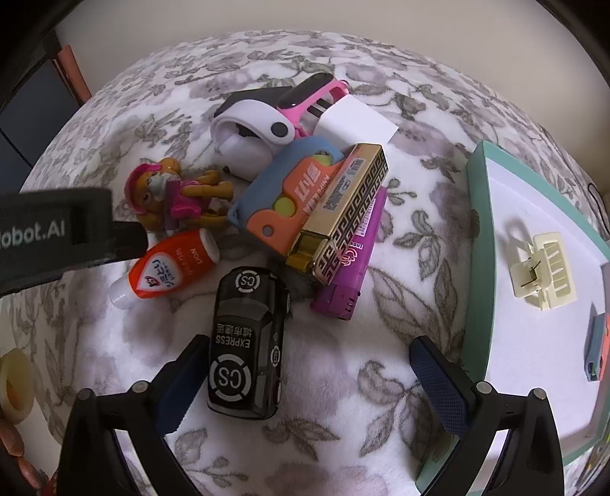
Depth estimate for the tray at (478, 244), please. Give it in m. 0.108 m
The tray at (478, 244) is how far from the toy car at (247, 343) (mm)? 129 mm
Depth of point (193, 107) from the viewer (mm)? 176 mm
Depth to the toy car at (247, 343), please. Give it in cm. 8.5 cm
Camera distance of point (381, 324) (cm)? 11.0 cm
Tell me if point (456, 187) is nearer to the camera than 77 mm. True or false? False
